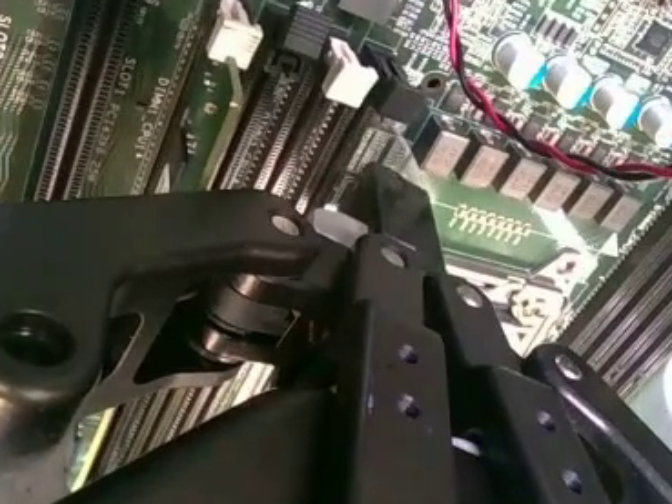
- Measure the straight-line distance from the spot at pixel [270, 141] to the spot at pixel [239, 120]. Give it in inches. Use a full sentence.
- The distance from the spot at pixel [270, 141] to the spot at pixel [239, 120] is 0.3 inches.
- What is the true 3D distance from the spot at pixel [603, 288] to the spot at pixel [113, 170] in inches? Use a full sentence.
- Going straight from the spot at pixel [603, 288] to the spot at pixel [113, 170] covers 5.1 inches.
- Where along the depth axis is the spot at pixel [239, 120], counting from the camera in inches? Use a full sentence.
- The spot at pixel [239, 120] appears at a camera distance of 5.4 inches.
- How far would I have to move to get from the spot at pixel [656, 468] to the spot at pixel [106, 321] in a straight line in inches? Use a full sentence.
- The real-world distance between the spot at pixel [656, 468] and the spot at pixel [106, 321] is approximately 3.0 inches.
